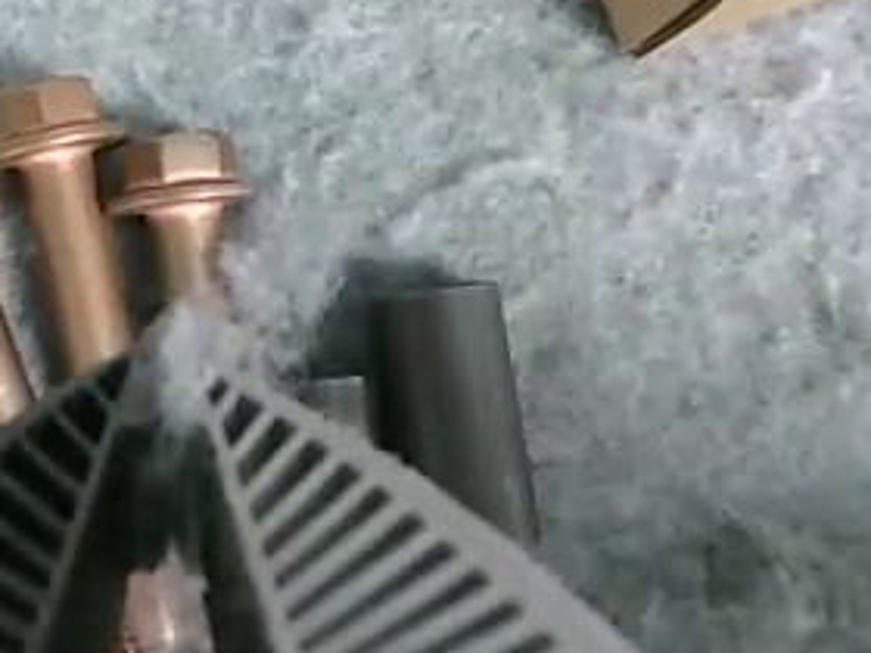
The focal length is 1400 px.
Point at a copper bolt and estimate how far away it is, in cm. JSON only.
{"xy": [181, 178], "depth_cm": 18.2}
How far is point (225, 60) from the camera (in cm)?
20.0
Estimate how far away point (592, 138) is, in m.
0.200
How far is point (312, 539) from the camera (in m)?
0.100
